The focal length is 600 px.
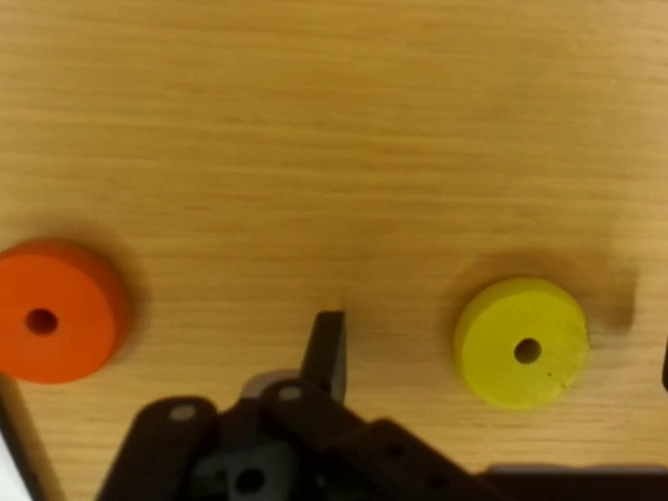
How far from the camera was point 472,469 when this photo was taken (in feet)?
0.596

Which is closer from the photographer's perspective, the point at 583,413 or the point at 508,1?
the point at 508,1

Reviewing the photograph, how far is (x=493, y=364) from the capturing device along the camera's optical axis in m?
0.158

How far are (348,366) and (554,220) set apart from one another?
0.070m

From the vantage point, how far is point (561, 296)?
153mm

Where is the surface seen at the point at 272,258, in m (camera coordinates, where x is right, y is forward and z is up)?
(-0.016, 0.160, -0.002)

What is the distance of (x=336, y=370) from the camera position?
5.16 inches

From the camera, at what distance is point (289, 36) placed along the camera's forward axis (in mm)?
142

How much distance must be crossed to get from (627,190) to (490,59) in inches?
2.01

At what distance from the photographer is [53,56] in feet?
0.477

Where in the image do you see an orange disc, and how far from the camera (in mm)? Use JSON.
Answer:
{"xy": [45, 313], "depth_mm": 161}

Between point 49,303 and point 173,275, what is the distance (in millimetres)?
29

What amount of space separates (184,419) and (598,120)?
0.389ft

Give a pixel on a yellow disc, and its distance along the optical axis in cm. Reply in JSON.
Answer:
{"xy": [523, 344], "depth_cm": 16.1}

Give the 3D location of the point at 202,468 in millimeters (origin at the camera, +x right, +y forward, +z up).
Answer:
(-22, 103, -36)

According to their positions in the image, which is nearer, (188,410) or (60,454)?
(188,410)

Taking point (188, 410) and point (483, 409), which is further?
point (483, 409)

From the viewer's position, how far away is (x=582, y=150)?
149mm

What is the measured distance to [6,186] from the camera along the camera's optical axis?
0.156 meters
